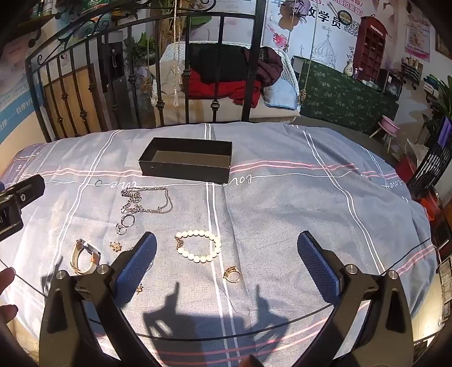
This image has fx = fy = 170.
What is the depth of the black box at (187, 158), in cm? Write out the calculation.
Actual size ≈ 20.5 cm
Edge pixels: (142, 154), (230, 163)
Size in the image = √((230 - 142)² + (163 - 154)²) = 88 px
Distance from the camera = focal length · actual size / size in the image = 170 · 20.5 / 88 = 39.6 cm
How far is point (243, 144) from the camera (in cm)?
44.4
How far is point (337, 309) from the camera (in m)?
0.040
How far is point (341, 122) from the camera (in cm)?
188.1
